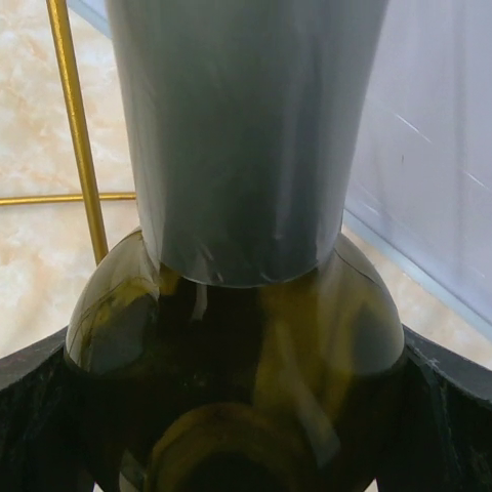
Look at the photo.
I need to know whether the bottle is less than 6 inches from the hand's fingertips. Yes
